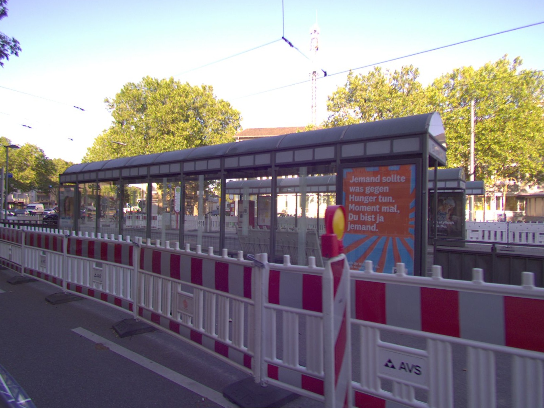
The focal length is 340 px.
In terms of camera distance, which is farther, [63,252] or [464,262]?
[63,252]

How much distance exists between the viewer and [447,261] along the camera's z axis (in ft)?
15.8

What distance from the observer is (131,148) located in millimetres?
45953

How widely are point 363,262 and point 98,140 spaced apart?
7713 centimetres

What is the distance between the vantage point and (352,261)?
35.3 feet

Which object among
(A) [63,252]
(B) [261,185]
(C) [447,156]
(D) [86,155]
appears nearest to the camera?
(A) [63,252]

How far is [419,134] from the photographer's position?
5011 millimetres

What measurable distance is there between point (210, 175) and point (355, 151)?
17.8 feet

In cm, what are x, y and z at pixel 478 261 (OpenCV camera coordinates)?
(275, 75, 459)

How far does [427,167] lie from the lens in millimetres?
4917

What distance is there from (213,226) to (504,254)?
15735mm

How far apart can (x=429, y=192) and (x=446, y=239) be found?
2.22 feet

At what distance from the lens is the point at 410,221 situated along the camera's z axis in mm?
5067

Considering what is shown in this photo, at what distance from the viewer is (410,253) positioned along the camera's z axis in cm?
504

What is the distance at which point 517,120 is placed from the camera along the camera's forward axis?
3209cm

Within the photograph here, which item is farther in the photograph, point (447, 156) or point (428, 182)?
point (447, 156)

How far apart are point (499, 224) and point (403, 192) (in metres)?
10.8

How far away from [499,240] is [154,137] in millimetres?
46689

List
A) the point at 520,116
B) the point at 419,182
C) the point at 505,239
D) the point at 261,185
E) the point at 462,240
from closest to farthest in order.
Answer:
1. the point at 462,240
2. the point at 419,182
3. the point at 505,239
4. the point at 261,185
5. the point at 520,116

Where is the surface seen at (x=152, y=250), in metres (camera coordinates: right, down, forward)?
(-3.24, 1.22, 9.11)

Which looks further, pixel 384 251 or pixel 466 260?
pixel 384 251

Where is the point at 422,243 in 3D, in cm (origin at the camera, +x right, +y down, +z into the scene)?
(216, 55, 493)

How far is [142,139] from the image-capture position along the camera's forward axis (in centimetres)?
4721
